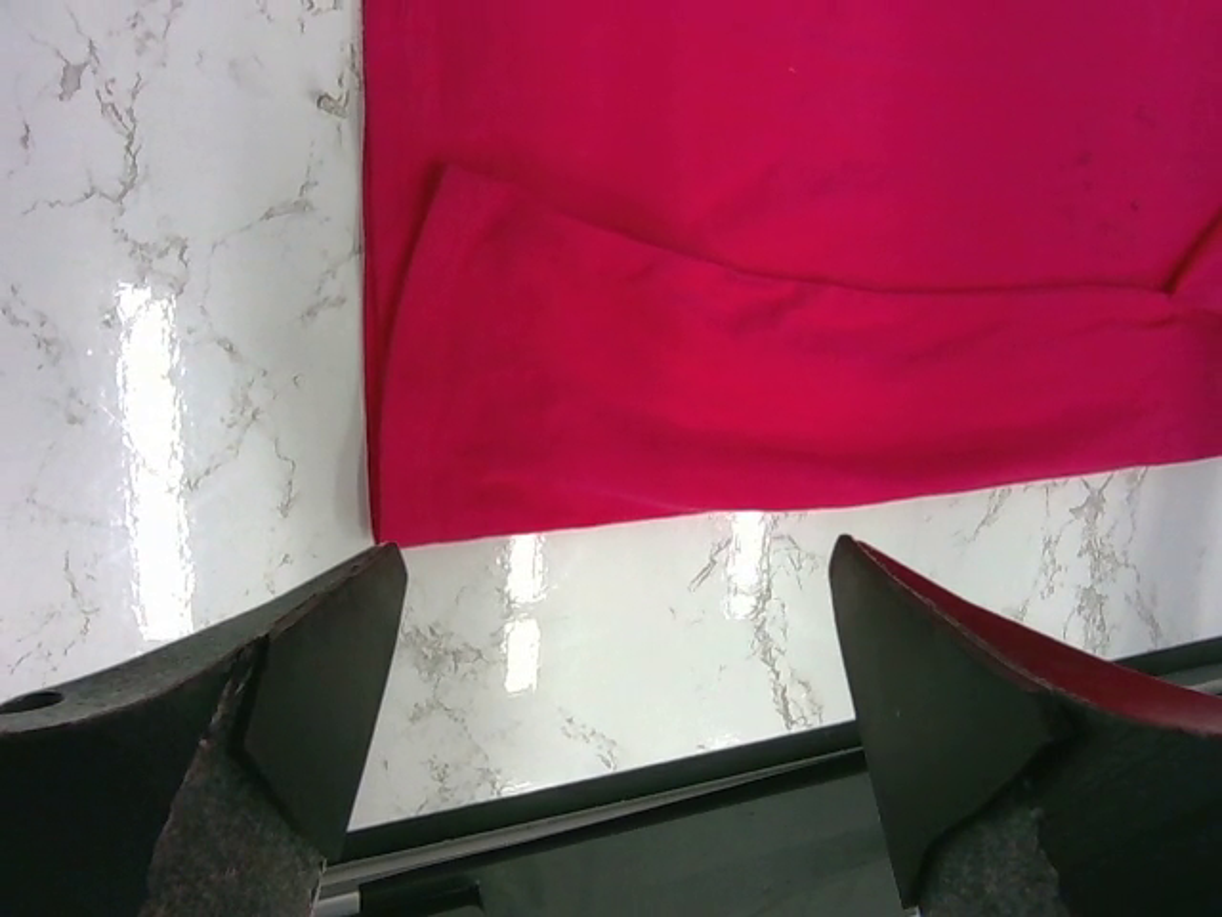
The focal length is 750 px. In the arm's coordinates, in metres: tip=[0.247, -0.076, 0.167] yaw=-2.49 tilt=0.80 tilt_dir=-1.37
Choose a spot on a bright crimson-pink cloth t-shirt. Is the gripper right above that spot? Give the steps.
Bright crimson-pink cloth t-shirt: pixel (715, 253)
Going straight down, the gripper lands at: (455, 445)
Offset right in the picture: about 0.113 m
Offset up in the picture: about 0.075 m
Picture right, in the arm's axes = (cos(yaw), sin(yaw)) = (cos(-2.49), sin(-2.49)) = (-0.795, -0.606)
Picture up, in the arm's axes = (-sin(yaw), cos(yaw)) = (0.606, -0.795)
Move = offset right * picture right + offset up * picture up = 0.113 * (-0.795, -0.606) + 0.075 * (0.606, -0.795) = (-0.044, -0.128) m
New position = tip + move = (0.247, -0.076) + (-0.044, -0.128) = (0.203, -0.204) m
Distance to move = sqrt((-0.044)^2 + (-0.128)^2) = 0.135 m
Lined up (within 0.02 m)? 0.135 >= 0.02, so no
